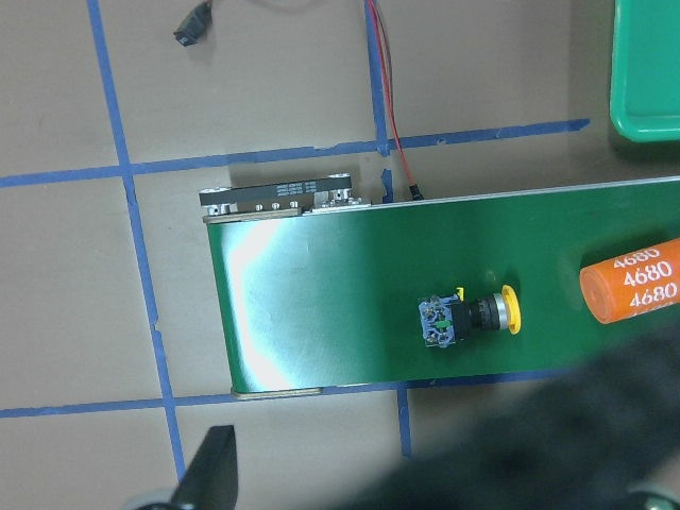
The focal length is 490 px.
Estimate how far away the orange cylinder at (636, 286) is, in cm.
36.5
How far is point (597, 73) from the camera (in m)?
0.432
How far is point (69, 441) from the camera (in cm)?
52.5
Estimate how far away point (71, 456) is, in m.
0.529
